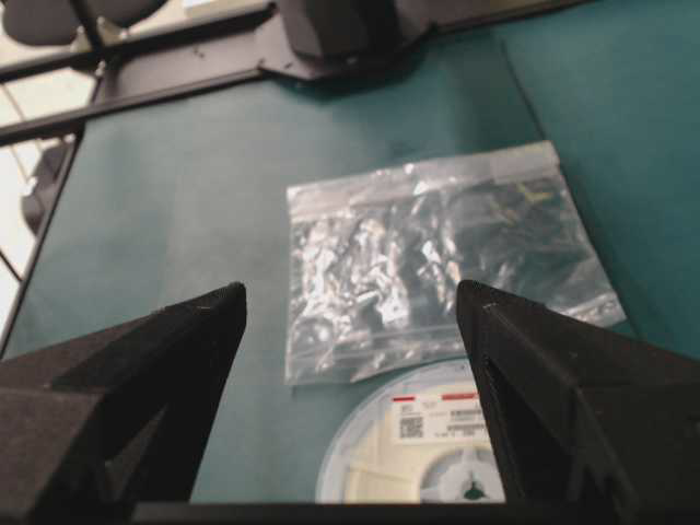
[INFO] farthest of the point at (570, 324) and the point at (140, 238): the point at (140, 238)
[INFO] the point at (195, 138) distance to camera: 73.2 cm
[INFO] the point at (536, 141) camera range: 60.7 cm
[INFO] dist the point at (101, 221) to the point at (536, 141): 40.3 cm
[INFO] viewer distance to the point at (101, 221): 66.9 cm
